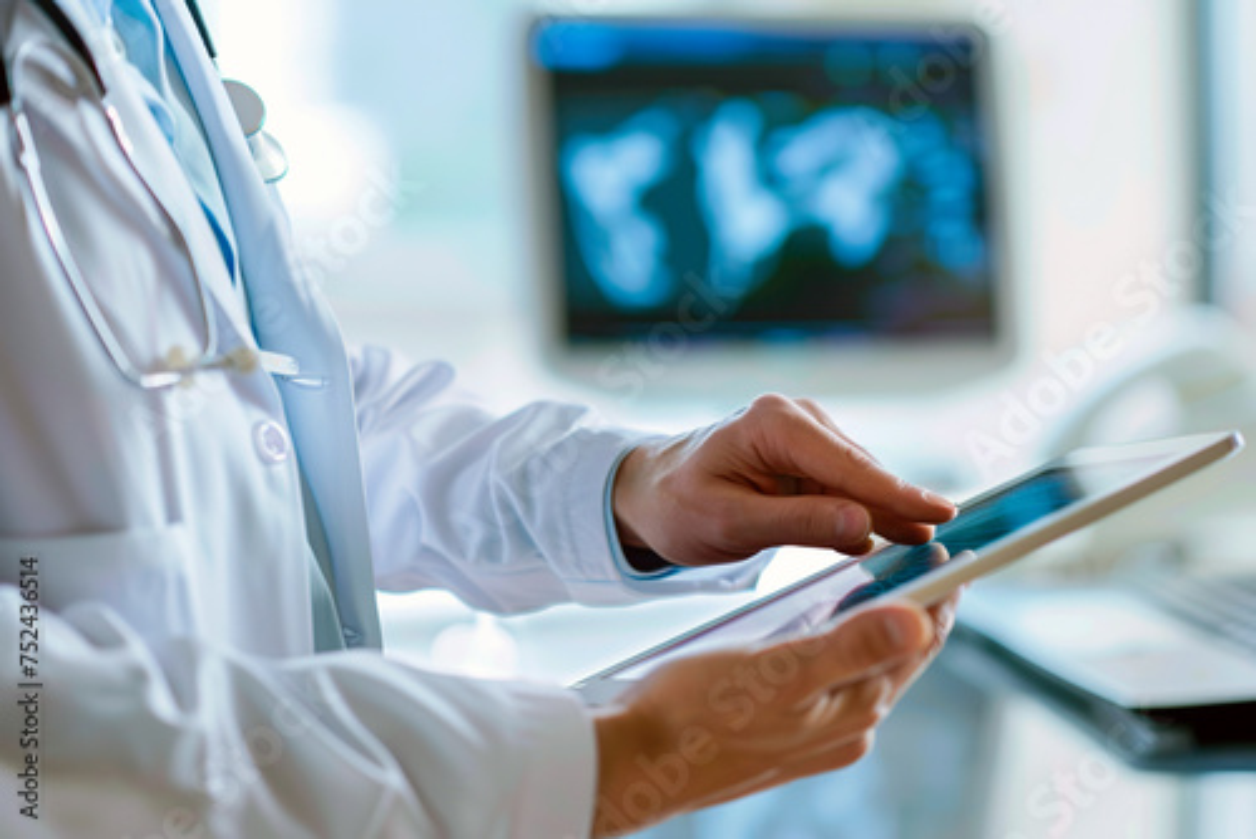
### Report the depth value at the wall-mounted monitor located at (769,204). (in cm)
I'd estimate 154.1 centimetres.

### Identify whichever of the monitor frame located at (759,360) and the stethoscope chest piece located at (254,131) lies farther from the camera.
My answer is the monitor frame.

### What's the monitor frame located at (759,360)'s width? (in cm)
The monitor frame located at (759,360): about 41.3 centimetres.

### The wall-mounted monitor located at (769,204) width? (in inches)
The wall-mounted monitor located at (769,204): about 15.8 inches.

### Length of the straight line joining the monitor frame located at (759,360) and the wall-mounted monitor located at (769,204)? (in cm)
Somewhere around 13.6 centimetres.

